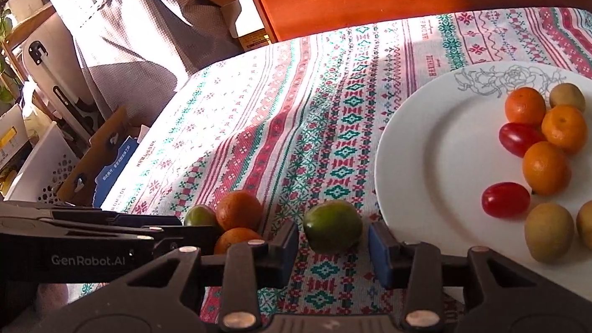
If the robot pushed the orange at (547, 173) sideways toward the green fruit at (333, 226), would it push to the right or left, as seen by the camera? Left
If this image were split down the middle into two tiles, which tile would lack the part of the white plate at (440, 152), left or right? Left
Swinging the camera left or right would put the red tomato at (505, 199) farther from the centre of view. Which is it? Left
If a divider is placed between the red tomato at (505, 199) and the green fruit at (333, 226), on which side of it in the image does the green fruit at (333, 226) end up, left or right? Left
